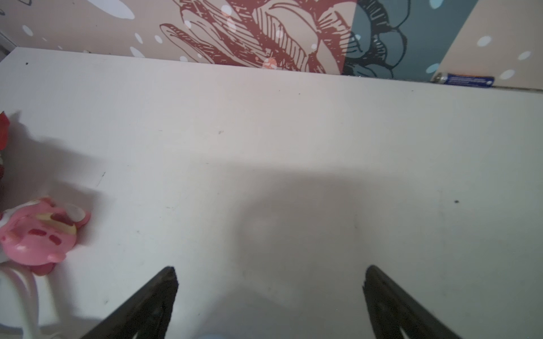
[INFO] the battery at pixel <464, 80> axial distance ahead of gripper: 5.3 inches
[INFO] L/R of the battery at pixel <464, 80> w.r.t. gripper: Right
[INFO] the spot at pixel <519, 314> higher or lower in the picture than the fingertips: Lower
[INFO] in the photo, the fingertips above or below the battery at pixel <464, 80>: Below
